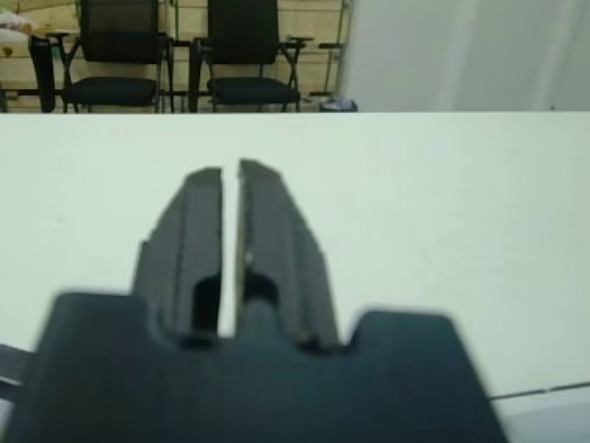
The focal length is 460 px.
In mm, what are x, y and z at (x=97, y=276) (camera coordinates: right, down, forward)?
(-123, 35, 276)

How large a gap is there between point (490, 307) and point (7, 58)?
2.691 meters

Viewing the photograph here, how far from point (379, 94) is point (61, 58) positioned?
176.4 cm

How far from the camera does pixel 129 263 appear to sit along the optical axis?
0.294 metres

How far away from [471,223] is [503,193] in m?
0.081

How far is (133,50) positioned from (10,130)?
78.55 inches

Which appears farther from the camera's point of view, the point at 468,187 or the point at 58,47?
the point at 58,47

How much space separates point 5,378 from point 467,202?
380 millimetres

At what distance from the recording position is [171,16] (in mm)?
2519

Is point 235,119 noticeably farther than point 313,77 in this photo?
No

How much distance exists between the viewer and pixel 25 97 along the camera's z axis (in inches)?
92.06

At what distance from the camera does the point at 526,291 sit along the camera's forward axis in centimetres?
31.6

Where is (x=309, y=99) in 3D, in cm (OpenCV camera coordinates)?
(8.2, -74.5, 285.1)

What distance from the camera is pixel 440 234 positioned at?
14.74 inches

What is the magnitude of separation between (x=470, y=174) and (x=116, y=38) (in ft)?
7.259

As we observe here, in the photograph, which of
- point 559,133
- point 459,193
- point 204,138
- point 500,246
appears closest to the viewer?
point 500,246

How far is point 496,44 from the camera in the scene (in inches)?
106.92

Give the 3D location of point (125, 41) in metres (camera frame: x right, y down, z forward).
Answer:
(-0.852, -0.916, 2.238)

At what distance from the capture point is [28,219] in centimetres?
32.7

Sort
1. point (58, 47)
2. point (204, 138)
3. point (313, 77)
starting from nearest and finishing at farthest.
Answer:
1. point (204, 138)
2. point (58, 47)
3. point (313, 77)

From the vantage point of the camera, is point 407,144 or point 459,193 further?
point 407,144

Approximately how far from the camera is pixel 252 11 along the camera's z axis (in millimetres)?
2344

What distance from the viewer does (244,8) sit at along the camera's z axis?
2.325 metres
